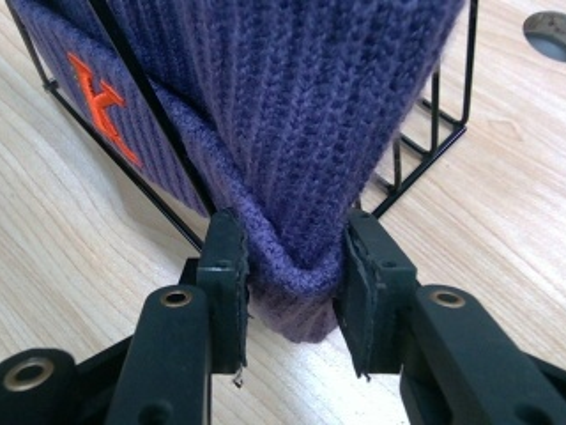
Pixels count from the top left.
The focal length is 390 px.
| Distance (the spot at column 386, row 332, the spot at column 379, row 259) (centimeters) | 1.4 |
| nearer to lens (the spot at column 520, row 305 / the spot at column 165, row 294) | spot at column 165, row 294 |
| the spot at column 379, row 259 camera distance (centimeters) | 7.8 |
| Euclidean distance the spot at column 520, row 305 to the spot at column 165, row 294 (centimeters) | 18.0 |
